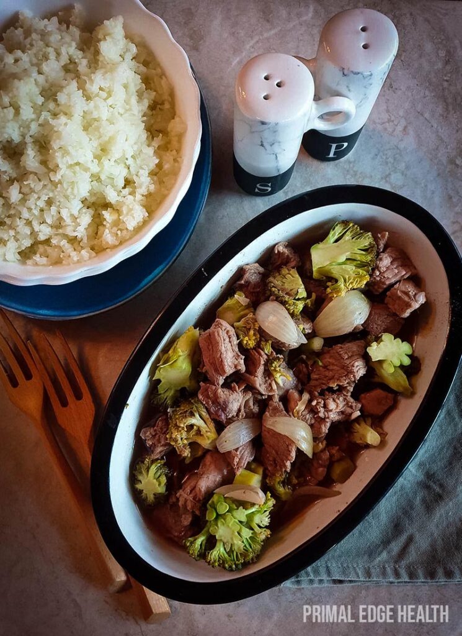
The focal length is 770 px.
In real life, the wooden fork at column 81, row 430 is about 20.0 cm long.
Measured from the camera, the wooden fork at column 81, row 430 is 49.4 cm away.
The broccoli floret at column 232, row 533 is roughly 4.3 cm across.
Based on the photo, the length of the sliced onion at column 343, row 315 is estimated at 3.7 cm.
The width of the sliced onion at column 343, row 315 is 2.2 cm.
